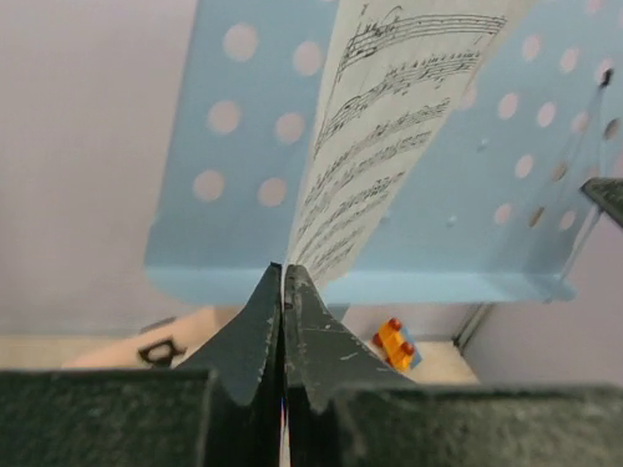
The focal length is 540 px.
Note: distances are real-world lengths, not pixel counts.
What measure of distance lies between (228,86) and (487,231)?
256 millimetres

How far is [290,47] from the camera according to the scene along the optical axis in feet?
1.013

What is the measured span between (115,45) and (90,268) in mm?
342

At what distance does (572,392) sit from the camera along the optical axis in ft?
0.115

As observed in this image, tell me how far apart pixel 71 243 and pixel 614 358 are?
904 millimetres

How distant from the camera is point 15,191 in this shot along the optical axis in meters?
0.696

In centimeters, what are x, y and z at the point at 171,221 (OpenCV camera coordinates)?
(-8.6, -0.8, 32.6)

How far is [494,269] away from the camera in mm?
477

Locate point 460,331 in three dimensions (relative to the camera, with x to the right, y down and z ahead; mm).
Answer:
(331, 219, 1232)

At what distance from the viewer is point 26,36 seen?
596mm

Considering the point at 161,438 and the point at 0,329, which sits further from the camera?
the point at 0,329

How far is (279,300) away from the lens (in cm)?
11.6

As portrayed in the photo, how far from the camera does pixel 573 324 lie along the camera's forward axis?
1015 mm

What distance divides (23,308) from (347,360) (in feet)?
2.767

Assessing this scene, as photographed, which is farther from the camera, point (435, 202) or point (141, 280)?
point (141, 280)

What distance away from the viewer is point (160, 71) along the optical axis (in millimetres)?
673

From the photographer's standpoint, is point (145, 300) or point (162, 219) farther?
point (145, 300)
